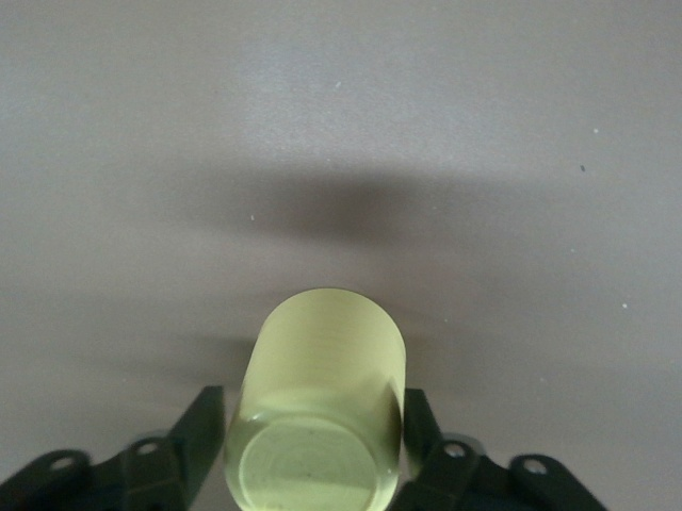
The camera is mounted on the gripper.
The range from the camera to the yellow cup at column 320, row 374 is 134 millimetres.
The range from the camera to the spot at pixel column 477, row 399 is 209 millimetres.
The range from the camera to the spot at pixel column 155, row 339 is 211 millimetres.
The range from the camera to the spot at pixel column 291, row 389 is 128 millimetres.
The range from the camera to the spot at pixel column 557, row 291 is 196 millimetres.
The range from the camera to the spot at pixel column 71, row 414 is 223 millimetres.
